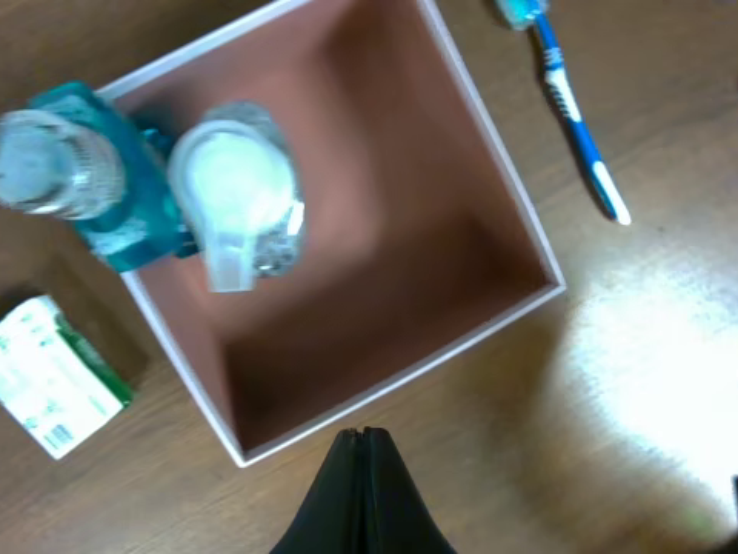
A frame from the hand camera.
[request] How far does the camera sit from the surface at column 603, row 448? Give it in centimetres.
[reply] Approximately 37 cm.
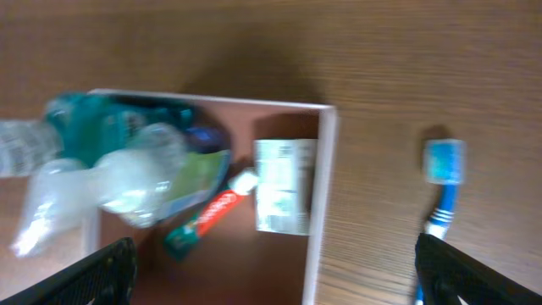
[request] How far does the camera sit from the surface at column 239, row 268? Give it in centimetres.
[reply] Approximately 29 cm.
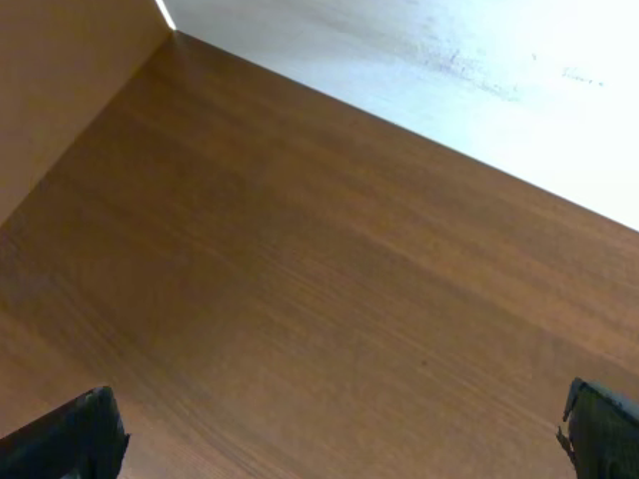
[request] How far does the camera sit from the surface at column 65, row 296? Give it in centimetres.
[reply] Approximately 55 cm.
